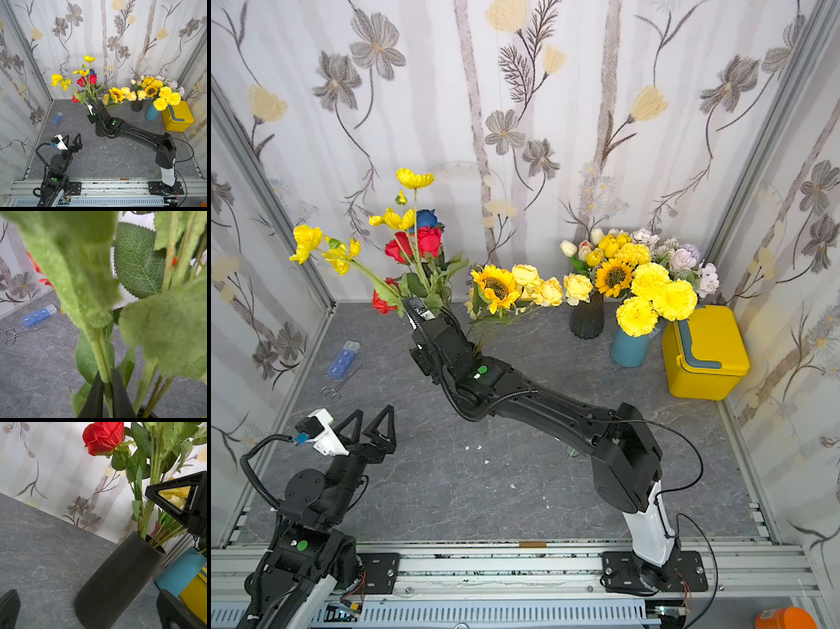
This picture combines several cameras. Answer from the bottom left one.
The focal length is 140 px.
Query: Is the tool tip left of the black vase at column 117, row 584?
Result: Yes.
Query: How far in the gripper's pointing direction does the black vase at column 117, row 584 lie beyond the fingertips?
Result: About 4.5 in.
